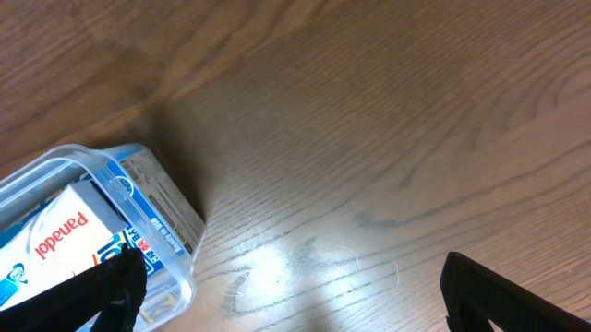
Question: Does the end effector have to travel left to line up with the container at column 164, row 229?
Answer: Yep

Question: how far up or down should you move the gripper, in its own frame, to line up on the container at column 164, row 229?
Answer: Down 62 mm

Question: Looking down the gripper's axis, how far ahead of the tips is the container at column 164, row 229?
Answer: 106 mm

